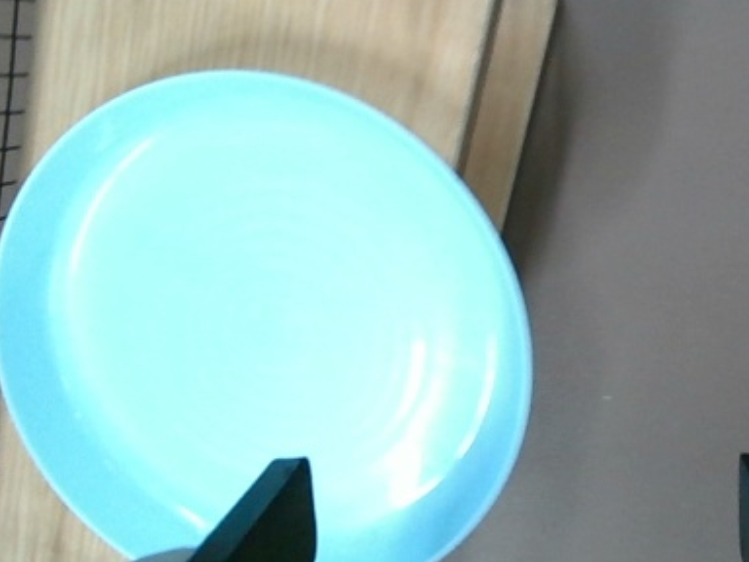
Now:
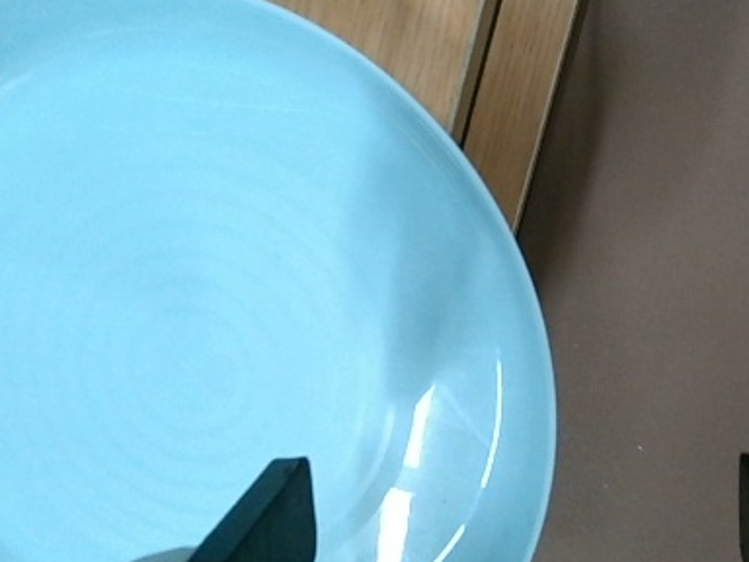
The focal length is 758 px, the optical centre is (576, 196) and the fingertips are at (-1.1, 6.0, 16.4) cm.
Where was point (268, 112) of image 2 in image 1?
[325, 157]
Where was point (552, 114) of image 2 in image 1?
[529, 131]
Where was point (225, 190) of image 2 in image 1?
[295, 210]
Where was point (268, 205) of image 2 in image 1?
[325, 221]
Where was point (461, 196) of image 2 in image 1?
[462, 212]
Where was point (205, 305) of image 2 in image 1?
[283, 291]
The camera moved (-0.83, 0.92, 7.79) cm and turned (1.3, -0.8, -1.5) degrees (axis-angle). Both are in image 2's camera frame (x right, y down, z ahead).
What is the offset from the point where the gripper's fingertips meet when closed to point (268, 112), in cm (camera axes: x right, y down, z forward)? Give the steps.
Match in image 1: (325, 157)
Lens distortion: small
With the camera's turn undone = (325, 157) rotated by (-1.3, 0.8, 1.5) degrees = (338, 168)
Parallax in x = 338 − 268 = 70 px
Pixels from centre = 338 − 576 = -238 px
Depth = (focal length × move right − pixels from centre × move ahead) / parallax = (758 × (-0.83) − (-238) × 7.79) / 70 = (-629.14 − (-1854.02)) / 70 = 1224.88 / 70 = 17.5 cm
Right of the camera = (x − centre x) × depth / focal length = (268 − 576) × 17.5 / 758 = -7.1 cm
Down from the camera = (y − centre y) × depth / focal length = (112 − 196) × 17.5 / 758 = -1.9 cm
From the fingertips = (right, down, depth) − fingertips = (-7.1, -1.9, 17.5) − (-1.1, 6.0, 16.4) = (-6.0, -7.9, 1.1) cm
Between the fingers? no
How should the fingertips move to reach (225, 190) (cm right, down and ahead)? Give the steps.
Match in image 1: (295, 210)
Lens distortion: small
With the camera's turn undone = (295, 210) rotated by (-1.3, 0.8, 1.5) degrees = (306, 220)
Parallax in x = 306 − 225 = 81 px
Pixels from centre = 306 − 576 = -270 px
Depth = (focal length × move right − pixels from centre × move ahead) / parallax = (758 × (-0.83) − (-270) × 7.79) / 81 = (-629.14 − (-2103.3)) / 81 = 1474.16 / 81 = 18.2 cm
Right of the camera = (x − centre x) × depth / focal length = (225 − 576) × 18.2 / 758 = -8.4 cm
Down from the camera = (y − centre y) × depth / focal length = (190 − 196) × 18.2 / 758 = -0.1 cm
From the fingertips = (right, down, depth) − fingertips = (-8.4, -0.1, 18.2) − (-1.1, 6.0, 16.4) = (-7.3, -6.1, 1.8) cm
Between the fingers? no
